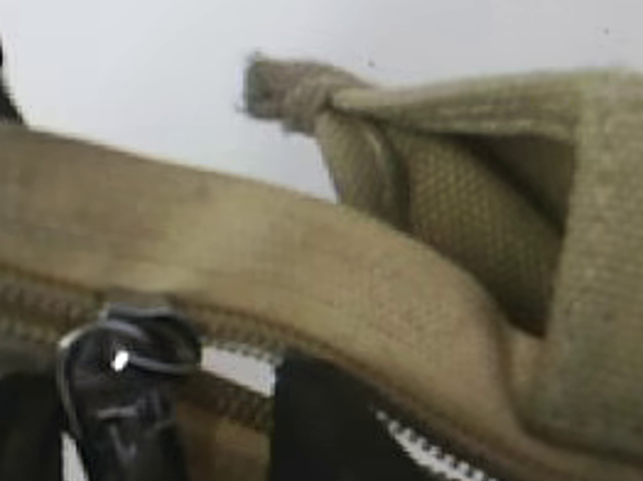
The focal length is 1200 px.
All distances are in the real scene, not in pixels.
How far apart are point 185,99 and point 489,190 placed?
0.848 ft

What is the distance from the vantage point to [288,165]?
368 mm

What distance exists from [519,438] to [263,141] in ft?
0.84

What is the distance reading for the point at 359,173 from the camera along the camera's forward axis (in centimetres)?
15.0

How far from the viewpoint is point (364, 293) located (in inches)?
4.91

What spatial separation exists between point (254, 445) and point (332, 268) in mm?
20

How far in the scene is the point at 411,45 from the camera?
1.183 feet

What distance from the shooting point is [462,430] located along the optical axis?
123mm

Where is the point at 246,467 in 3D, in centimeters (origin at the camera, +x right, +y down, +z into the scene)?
(-0.7, 2.3, 12.0)

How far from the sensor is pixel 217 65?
39.1 cm

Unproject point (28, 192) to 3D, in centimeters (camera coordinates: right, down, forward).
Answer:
(-2.8, -0.5, 11.4)

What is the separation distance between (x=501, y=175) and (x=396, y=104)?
0.59 inches

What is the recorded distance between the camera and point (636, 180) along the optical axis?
126 millimetres

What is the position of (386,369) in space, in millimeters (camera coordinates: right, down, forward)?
(6, 13, 122)

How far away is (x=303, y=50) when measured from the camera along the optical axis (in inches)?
14.86

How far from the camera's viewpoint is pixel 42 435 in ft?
0.33
